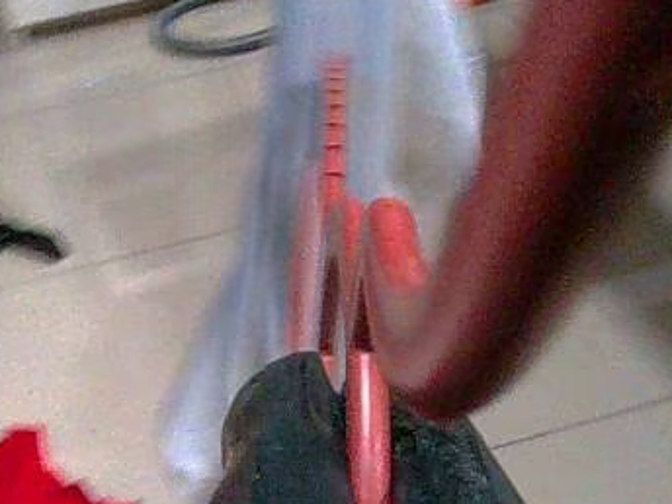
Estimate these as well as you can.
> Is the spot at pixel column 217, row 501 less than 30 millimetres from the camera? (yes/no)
No
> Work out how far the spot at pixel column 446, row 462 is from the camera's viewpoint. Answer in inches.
2.7 inches
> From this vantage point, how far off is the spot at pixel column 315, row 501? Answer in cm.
6.3 centimetres
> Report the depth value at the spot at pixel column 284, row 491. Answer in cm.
6.4 centimetres
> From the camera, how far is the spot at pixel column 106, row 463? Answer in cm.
99.3 centimetres
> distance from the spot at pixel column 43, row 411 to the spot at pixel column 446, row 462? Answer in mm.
1102 millimetres
